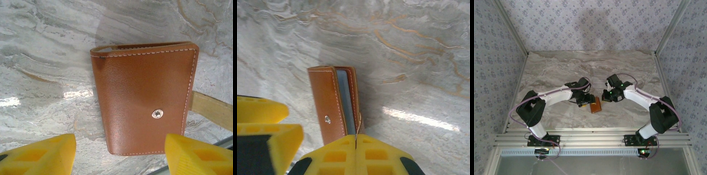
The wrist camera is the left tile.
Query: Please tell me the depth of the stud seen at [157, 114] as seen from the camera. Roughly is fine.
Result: roughly 12 cm
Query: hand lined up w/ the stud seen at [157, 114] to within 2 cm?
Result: no
